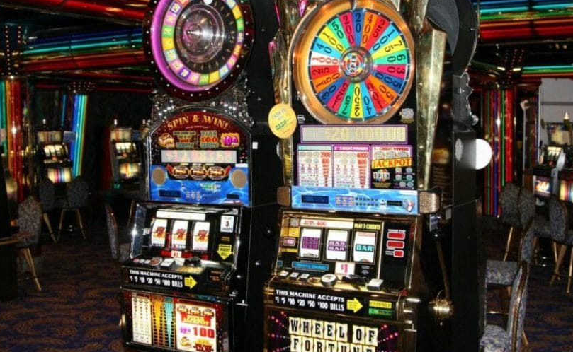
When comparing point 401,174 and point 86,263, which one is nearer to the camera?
point 401,174

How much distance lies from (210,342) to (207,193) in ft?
2.66

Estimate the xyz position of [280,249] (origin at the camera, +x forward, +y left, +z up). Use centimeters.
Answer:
(343, 3, -35)

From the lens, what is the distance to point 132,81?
13.5 metres

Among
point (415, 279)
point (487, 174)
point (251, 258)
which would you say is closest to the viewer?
point (415, 279)

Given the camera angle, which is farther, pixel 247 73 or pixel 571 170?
pixel 571 170

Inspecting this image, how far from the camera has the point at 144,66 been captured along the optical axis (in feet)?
30.5

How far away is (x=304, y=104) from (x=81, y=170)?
11928mm

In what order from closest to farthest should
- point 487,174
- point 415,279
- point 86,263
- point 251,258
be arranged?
point 415,279 < point 251,258 < point 86,263 < point 487,174

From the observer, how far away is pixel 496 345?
3700 mm

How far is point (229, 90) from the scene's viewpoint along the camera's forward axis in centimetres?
393

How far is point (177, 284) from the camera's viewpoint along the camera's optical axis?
12.7ft

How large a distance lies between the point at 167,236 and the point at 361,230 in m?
1.24

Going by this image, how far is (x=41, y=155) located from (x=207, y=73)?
31.6 feet

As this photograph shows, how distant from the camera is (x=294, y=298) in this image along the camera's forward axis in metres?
3.30

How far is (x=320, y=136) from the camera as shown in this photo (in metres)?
3.45

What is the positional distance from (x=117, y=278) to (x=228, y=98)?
4.68 metres

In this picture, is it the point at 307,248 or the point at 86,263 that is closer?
the point at 307,248

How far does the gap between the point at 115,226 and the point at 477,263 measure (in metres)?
3.48

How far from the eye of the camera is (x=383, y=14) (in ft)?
10.5

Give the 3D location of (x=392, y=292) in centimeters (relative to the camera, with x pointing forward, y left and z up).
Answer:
(306, -45, -50)

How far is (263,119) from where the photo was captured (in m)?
4.05

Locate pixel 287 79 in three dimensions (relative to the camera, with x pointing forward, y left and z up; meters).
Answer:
(3.48, -0.01, 0.47)
